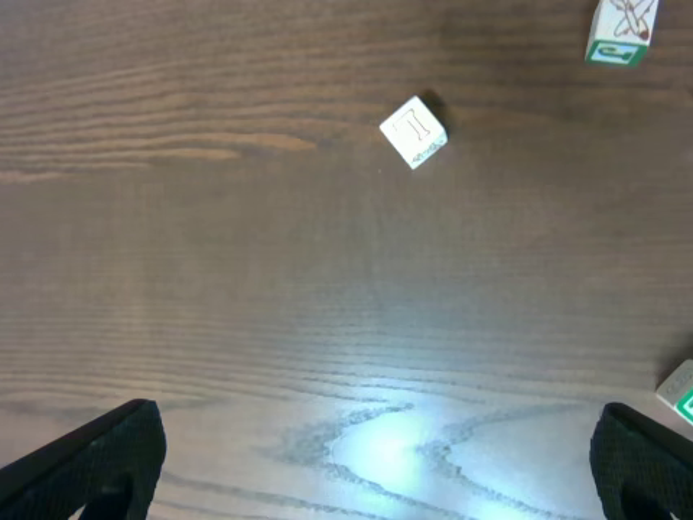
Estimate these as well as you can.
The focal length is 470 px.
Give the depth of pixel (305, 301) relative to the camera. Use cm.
Around 34 cm.
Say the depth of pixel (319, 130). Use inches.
I'd estimate 13 in.
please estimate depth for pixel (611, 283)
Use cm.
Roughly 28 cm from the viewpoint.
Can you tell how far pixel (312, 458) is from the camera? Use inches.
Depth: 13 in.
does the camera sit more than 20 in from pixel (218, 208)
no
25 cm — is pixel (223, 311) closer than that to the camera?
no
